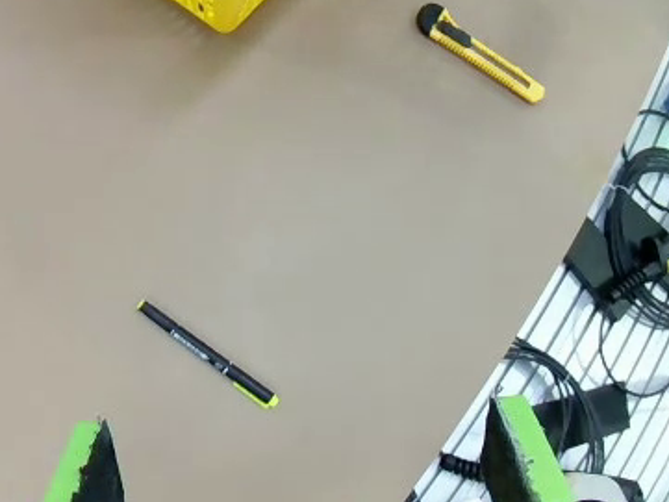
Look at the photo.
Distance (the surface at (516, 284), the desk near (32, 178))	43 cm
the desk near (32, 178) distance from viewpoint	52 cm
the surface at (516, 284) distance to camera	59 cm
deeper object, the surface at (575, 108) vs the surface at (593, 362)	the surface at (593, 362)
